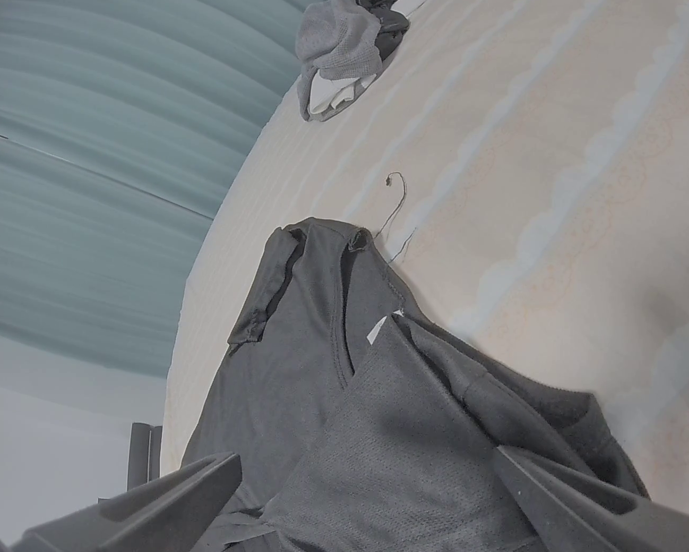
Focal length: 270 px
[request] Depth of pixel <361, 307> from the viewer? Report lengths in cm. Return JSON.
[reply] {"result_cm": 18}
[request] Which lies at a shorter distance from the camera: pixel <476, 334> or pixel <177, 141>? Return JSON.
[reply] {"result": "pixel <476, 334>"}
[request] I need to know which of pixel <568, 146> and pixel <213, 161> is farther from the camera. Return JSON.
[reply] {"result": "pixel <213, 161>"}
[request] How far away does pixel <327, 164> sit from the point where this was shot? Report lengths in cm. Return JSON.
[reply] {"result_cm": 33}
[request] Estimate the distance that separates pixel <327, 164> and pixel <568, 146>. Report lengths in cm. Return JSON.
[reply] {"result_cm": 27}
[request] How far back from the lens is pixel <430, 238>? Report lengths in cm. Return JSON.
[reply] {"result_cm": 16}
